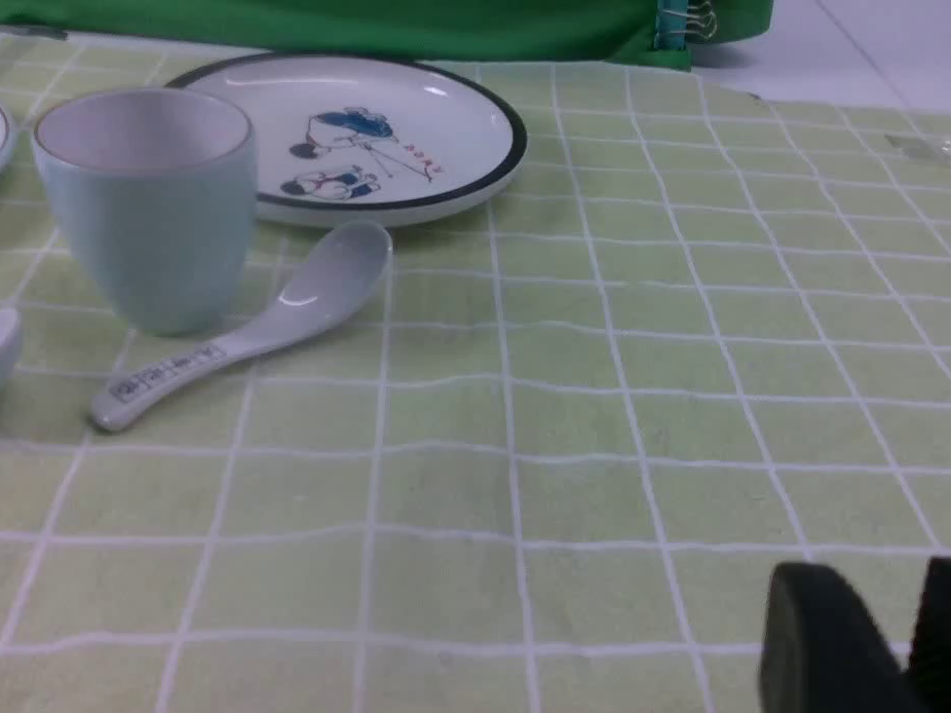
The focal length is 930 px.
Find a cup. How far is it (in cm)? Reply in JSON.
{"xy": [145, 217], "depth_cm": 31.0}
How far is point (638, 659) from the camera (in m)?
0.268
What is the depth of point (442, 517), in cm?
30.2
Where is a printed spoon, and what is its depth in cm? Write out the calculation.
Location: (276, 309)
Opposite edges: (109, 431), (391, 240)
Apparent size = √((391 − 109)² + (431 − 240)²) = 341 px
Real size ≈ 13.2 cm
Distance from the camera = focal length × real size / apparent size = 930 × 13.2 / 341 = 36.0 cm
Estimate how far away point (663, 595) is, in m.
0.288
